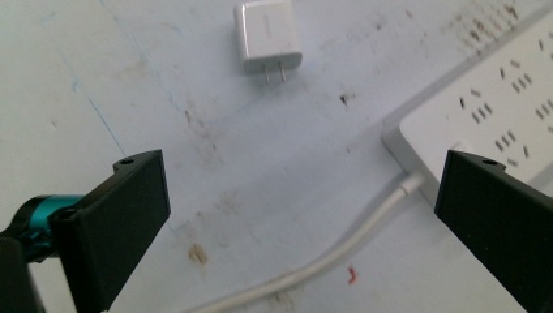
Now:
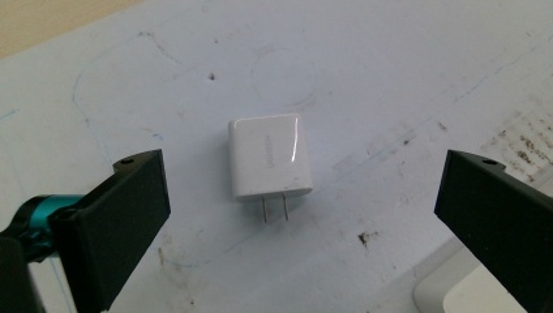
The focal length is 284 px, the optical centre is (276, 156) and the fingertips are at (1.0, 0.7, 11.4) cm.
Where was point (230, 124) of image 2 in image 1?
[234, 10]
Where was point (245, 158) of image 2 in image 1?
[249, 32]
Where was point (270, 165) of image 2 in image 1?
[268, 36]
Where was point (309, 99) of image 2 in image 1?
out of view
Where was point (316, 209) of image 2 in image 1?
[306, 79]
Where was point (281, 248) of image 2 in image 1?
[280, 107]
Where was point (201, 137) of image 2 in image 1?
[211, 28]
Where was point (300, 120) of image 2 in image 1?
[291, 6]
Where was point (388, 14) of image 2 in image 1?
out of view
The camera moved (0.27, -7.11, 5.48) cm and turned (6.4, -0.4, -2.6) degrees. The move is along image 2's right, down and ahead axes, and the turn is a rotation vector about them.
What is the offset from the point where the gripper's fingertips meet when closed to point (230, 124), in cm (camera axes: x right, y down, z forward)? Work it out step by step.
Match in image 1: (234, 10)
Lens distortion: small
With the camera's turn undone = (234, 10) rotated by (-6.4, 0.4, 2.6) degrees = (244, 47)
Disparity in y = 47 − 124 = -77 px
Pixels from centre = 47 − 156 = -109 px
Depth = (focal length × move down − pixels from centre × move ahead) ÷ disparity = (284 × (-7.11) − (-109) × 5.48) ÷ (-77) = (-2019.24 − (-597.32)) ÷ (-77) = -1421.92 ÷ (-77) = 18.5 cm
Right of the camera = (x − centre x) × depth ÷ focal length = (230 − 276) × 18.5 ÷ 284 = -3.0 cm
Down from the camera = (y − centre y) × depth ÷ focal length = (124 − 156) × 18.5 ÷ 284 = -2.1 cm
Offset = (right, down, depth) − fingertips = (-3.0, -2.1, 18.5) − (1.0, 0.7, 11.4) = (-4.0, -2.8, 7.1) cm
Is that point where the fingertips would close? no
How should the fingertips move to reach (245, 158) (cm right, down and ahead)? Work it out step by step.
Match in image 1: (249, 32)
Lens distortion: small
With the camera's turn undone = (249, 32) rotated by (-6.4, 0.4, 2.6) degrees = (257, 67)
Disparity in y = 67 − 158 = -91 px
Pixels from centre = 67 − 156 = -89 px
Depth = (focal length × move down − pixels from centre × move ahead) ÷ disparity = (284 × (-7.11) − (-89) × 5.48) ÷ (-91) = (-2019.24 − (-487.72)) ÷ (-91) = -1531.52 ÷ (-91) = 16.8 cm
Right of the camera = (x − centre x) × depth ÷ focal length = (245 − 276) × 16.8 ÷ 284 = -1.8 cm
Down from the camera = (y − centre y) × depth ÷ focal length = (158 − 156) × 16.8 ÷ 284 = 0.1 cm
Offset = (right, down, depth) − fingertips = (-1.8, 0.1, 16.8) − (1.0, 0.7, 11.4) = (-2.8, -0.6, 5.4) cm
Is that point where the fingertips would close? no
